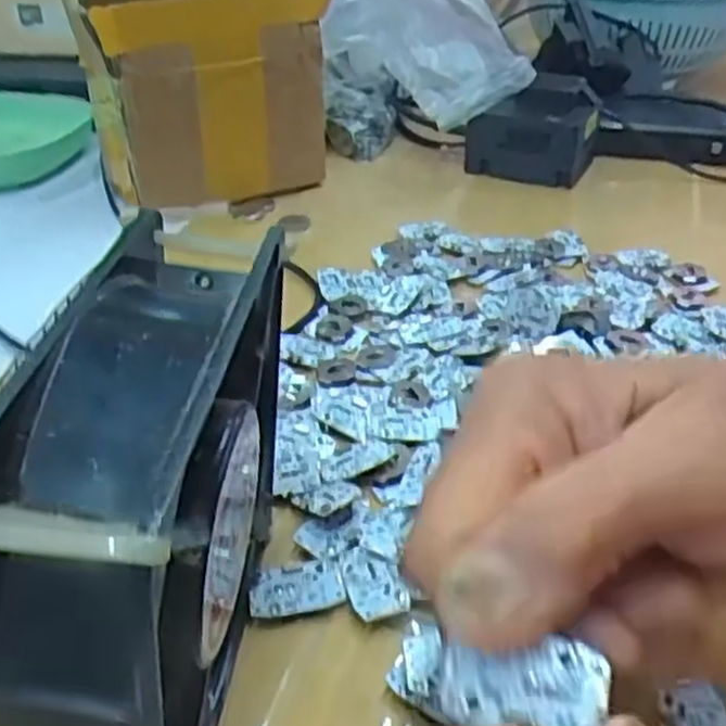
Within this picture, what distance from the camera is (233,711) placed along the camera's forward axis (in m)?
0.235

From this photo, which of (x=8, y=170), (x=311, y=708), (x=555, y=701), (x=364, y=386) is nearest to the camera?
(x=555, y=701)

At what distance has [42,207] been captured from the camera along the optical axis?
1.709ft

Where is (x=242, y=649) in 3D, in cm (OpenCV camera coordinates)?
(-3.6, 8.7, 24.8)

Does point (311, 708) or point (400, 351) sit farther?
point (400, 351)

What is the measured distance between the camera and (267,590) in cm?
25.9

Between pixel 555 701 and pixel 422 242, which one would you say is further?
pixel 422 242

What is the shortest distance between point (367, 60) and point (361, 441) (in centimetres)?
37.8

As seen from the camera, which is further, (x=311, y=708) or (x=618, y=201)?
(x=618, y=201)

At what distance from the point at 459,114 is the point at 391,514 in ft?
1.174

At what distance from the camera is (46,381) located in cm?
15.8

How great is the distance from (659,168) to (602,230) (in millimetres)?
62

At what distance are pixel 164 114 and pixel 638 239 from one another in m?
0.331

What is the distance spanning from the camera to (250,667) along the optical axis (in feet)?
0.800

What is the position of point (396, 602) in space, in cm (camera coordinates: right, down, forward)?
(1.0, 7.4, 25.4)

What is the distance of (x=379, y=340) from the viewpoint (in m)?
0.379

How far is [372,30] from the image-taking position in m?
0.563

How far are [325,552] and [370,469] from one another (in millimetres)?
42

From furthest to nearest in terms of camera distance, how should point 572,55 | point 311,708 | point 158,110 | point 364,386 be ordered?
point 572,55 → point 158,110 → point 364,386 → point 311,708

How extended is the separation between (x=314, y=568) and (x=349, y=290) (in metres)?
0.180

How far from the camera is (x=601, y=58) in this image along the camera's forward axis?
62.6 centimetres

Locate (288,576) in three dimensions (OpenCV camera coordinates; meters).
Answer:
(-0.024, 0.068, 0.263)

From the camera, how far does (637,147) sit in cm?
58.9
